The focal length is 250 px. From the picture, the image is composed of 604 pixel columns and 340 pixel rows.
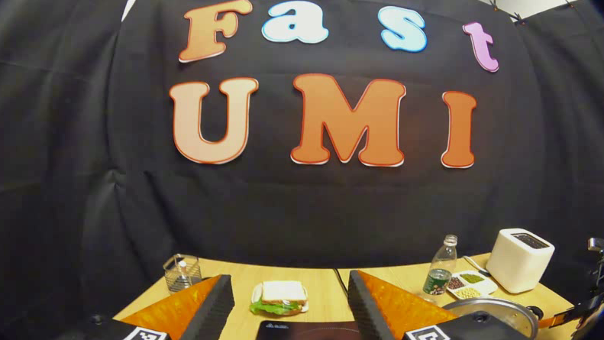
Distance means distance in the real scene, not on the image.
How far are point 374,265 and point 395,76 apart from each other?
718mm

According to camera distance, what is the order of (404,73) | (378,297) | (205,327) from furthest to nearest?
(404,73), (378,297), (205,327)

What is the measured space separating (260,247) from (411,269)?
498 mm

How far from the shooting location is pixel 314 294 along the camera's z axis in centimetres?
56.9

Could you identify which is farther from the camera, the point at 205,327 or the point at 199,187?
the point at 199,187

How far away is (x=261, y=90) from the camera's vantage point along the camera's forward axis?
0.727 meters

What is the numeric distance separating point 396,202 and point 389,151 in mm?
183

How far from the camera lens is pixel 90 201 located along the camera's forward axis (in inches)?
23.68

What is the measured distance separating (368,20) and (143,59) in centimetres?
87.0

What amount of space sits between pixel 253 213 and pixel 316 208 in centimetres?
20.2

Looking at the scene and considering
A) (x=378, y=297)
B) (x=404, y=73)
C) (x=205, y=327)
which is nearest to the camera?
(x=205, y=327)

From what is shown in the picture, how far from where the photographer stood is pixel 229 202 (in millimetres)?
768

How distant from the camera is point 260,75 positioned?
72.3 centimetres

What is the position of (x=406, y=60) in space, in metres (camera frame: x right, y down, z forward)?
(0.359, -0.412, 0.695)

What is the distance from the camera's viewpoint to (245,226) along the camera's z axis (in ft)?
2.536

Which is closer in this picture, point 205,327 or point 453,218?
point 205,327

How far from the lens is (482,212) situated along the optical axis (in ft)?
2.353

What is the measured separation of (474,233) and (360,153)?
577 millimetres

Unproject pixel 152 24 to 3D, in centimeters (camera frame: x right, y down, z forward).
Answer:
(-61.3, -69.3, 70.6)

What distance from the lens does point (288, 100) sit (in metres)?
0.725

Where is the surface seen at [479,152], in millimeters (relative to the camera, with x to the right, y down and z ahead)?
(635, -67, 701)

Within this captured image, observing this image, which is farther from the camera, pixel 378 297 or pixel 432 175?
pixel 432 175

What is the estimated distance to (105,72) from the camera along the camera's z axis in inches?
26.28
